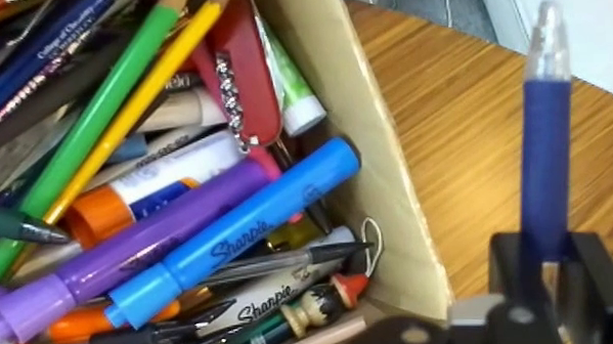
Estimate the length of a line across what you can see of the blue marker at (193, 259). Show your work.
Physical span ≈ 12.1 cm
Edges: (109, 321), (351, 146)
Span in pixels = √((351 − 109)² + (321 − 146)²) = 299 px
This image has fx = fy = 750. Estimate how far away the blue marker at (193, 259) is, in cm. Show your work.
Distance from the camera = focal length × physical span / span in pixels = 750 × 12.1 / 299 = 30.4 cm
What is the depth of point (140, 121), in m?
0.300
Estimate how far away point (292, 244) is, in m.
0.356
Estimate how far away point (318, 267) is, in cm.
35.8
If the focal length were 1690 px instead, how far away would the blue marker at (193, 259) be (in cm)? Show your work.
Distance from the camera = focal length × physical span / span in pixels = 1690 × 12.1 / 299 = 68.4 cm
